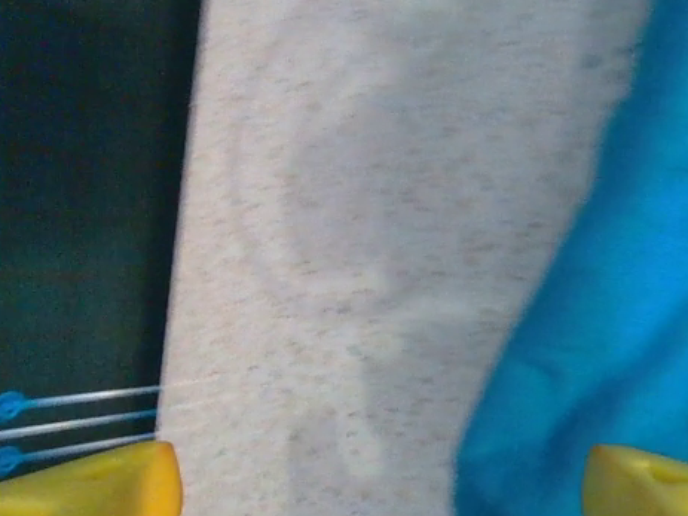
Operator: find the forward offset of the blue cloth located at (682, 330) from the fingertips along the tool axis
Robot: 2.1 inches.
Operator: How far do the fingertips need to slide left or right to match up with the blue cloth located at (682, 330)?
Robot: Right by 3.0 inches.
